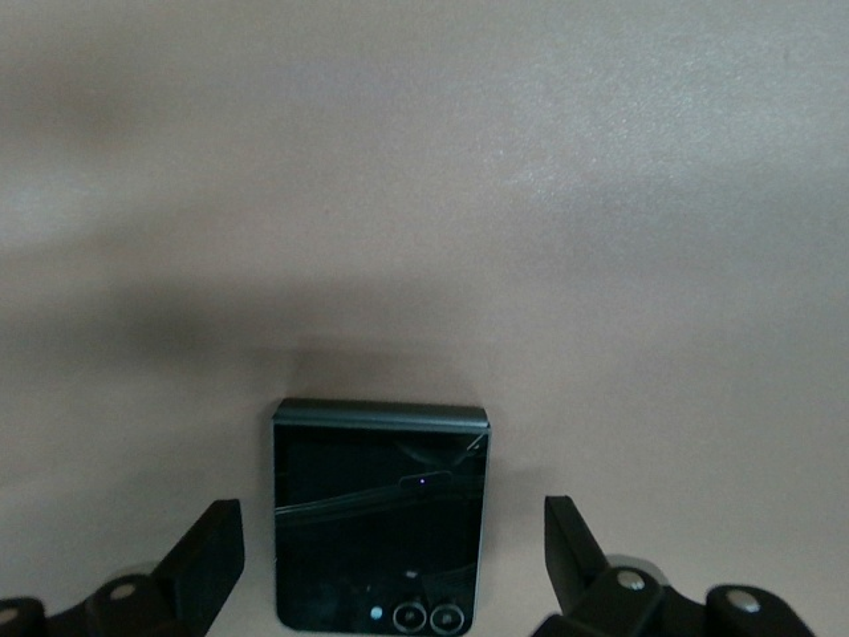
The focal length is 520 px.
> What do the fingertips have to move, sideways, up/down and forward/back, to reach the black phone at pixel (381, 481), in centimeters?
left 0.4, up 0.7, forward 0.5
